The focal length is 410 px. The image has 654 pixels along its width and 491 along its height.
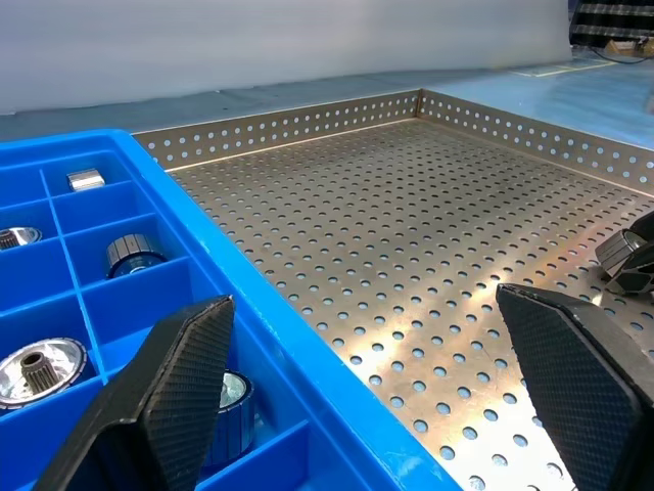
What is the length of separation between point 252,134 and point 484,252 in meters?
0.307

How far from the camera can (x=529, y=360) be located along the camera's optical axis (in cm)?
9.0

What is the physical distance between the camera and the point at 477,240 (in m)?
0.327

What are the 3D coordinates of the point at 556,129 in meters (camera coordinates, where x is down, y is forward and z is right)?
(-0.144, 0.475, 0.273)

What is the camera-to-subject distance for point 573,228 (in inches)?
13.61

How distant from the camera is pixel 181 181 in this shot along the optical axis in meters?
0.412

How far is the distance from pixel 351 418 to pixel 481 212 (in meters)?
0.293

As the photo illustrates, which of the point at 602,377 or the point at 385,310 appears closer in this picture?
the point at 602,377

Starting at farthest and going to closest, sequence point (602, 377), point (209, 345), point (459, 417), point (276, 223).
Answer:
point (276, 223) → point (459, 417) → point (209, 345) → point (602, 377)

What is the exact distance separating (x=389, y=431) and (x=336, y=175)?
33.7 centimetres

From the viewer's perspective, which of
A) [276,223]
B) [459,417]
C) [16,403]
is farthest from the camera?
[276,223]

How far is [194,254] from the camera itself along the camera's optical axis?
21.0 cm

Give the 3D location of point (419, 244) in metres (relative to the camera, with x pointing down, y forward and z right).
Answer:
(-0.004, 0.317, 0.072)

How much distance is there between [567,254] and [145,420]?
0.333 metres

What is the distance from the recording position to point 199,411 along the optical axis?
78mm

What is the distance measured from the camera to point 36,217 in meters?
0.270

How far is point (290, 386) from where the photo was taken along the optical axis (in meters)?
0.144

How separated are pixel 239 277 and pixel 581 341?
0.132 metres

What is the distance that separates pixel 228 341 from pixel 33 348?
0.449 feet

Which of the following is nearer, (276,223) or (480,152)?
(276,223)

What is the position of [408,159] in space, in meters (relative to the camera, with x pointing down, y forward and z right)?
(-0.107, 0.473, 0.095)

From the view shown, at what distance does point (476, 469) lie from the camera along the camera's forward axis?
0.562 feet
